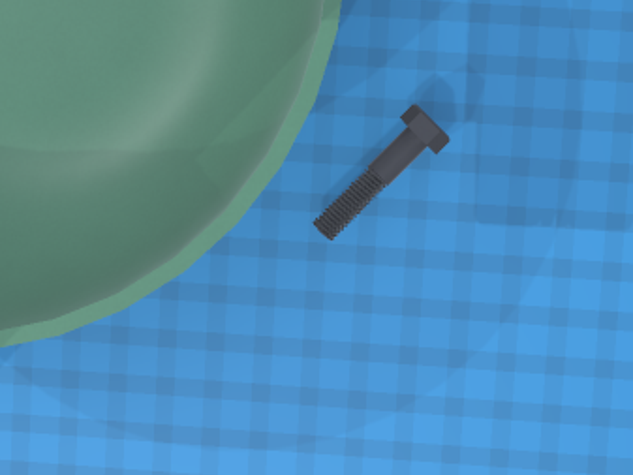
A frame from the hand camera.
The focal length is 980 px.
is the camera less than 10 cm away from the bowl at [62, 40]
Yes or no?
no
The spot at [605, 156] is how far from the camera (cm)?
Roughly 20.0 cm.
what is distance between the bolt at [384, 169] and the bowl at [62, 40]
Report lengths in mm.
It's about 73 mm.
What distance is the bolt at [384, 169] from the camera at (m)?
The depth is 0.199 m.
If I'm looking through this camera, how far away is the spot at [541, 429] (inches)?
8.1 in.
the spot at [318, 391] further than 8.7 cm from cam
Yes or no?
yes
